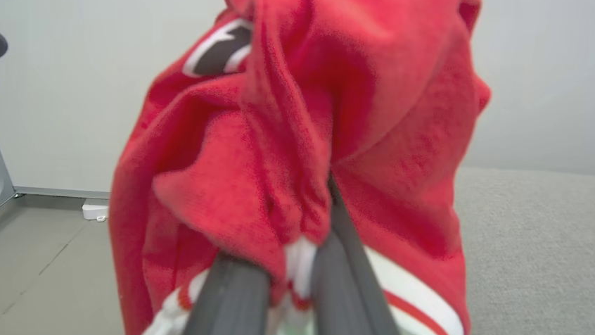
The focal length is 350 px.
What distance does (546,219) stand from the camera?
371mm

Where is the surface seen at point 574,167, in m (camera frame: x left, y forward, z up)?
(-0.630, 0.773, 0.000)

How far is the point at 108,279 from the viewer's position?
73.5cm

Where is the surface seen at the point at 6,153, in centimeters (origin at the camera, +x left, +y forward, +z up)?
(71.3, 81.6, 3.2)

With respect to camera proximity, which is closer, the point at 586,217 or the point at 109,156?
the point at 586,217

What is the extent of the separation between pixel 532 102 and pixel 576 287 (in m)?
0.53

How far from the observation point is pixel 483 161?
2.535 feet

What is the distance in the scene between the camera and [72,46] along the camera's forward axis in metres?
0.67

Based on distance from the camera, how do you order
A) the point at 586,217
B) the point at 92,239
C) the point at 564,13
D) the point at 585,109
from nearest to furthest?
1. the point at 586,217
2. the point at 564,13
3. the point at 585,109
4. the point at 92,239

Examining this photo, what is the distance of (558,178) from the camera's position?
1.526ft

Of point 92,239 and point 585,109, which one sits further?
point 92,239

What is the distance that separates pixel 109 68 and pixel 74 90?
0.10 m

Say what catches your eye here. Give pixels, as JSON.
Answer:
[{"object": "clothing", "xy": [339, 60]}]

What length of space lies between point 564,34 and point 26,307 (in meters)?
1.16

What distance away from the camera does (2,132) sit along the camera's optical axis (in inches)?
30.98

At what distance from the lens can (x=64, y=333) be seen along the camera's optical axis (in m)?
0.63

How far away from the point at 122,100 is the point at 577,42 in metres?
0.93

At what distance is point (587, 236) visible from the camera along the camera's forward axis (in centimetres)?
34.6
